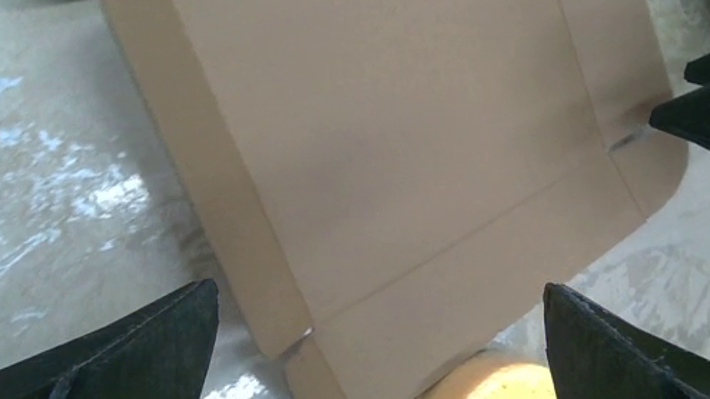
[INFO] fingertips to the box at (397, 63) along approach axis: 7.7 inches
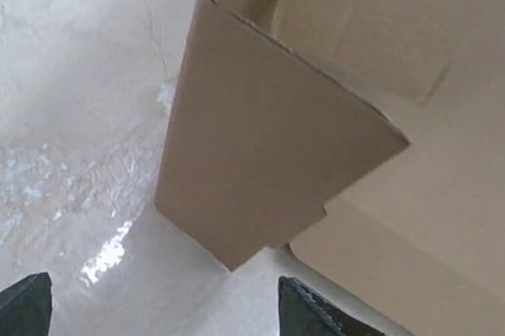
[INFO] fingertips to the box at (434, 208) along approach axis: 4.9 inches
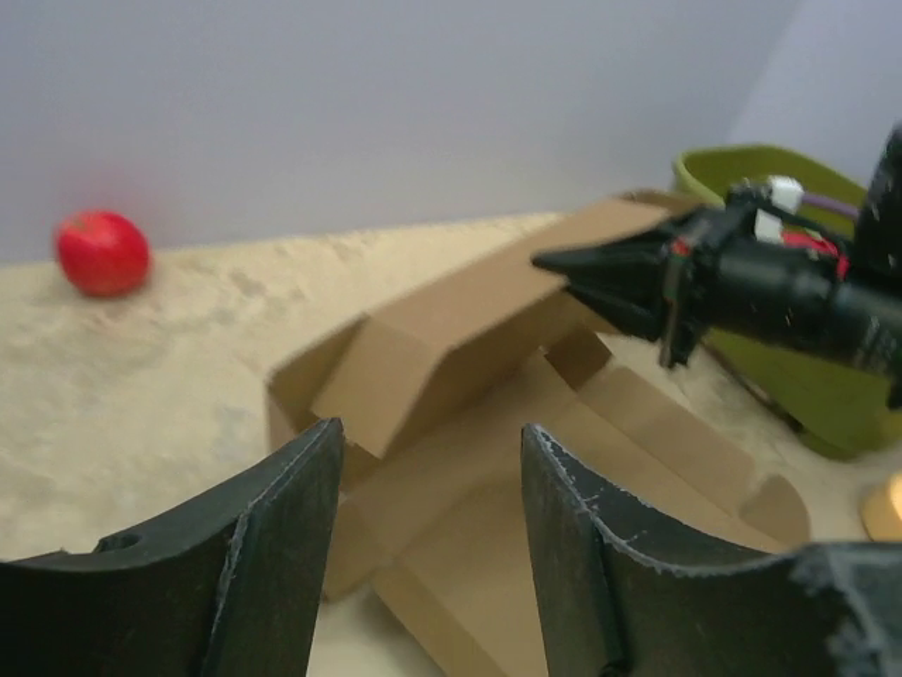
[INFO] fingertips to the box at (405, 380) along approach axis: 3.4 inches
